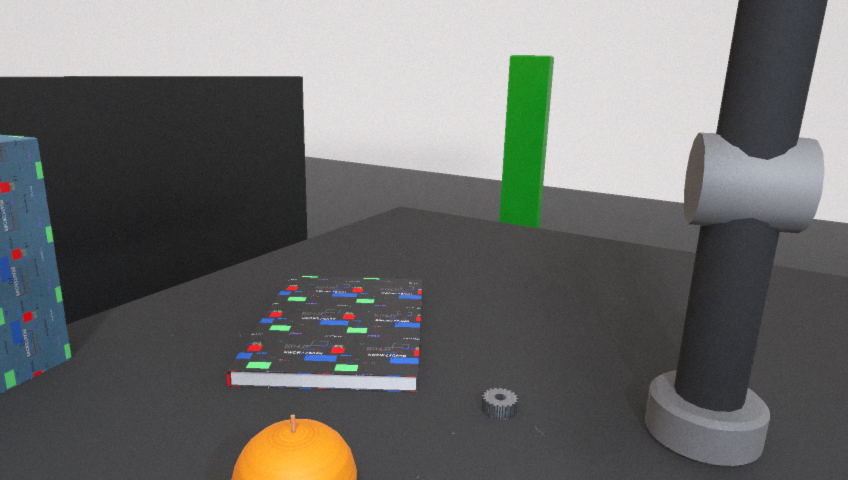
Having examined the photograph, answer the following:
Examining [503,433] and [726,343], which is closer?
[726,343]

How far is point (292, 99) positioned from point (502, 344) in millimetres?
783

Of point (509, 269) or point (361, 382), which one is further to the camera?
point (509, 269)

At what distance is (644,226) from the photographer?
3.635 metres

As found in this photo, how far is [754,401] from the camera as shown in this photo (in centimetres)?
42.4

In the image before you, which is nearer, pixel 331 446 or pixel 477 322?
pixel 331 446

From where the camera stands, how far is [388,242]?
900 millimetres

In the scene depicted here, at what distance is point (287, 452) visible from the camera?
312 mm

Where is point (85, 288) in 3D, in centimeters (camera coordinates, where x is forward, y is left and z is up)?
(86.0, 49.1, -7.0)

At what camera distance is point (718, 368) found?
402 millimetres

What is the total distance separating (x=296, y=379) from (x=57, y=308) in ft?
0.712

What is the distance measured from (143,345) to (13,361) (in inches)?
4.10

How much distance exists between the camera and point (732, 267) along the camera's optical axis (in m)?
0.383

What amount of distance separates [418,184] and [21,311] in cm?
428.2

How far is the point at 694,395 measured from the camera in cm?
41.6

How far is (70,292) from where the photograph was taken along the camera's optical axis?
0.842 m

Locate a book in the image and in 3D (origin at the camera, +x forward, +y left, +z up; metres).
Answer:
(336, 337), at (0.549, 0.081, -0.090)

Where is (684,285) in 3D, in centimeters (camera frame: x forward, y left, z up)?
(75.3, -33.1, -5.8)
